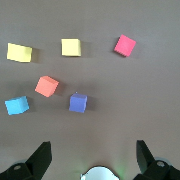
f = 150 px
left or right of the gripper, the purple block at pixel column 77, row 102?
left
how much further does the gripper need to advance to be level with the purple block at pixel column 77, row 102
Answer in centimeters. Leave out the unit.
42.1
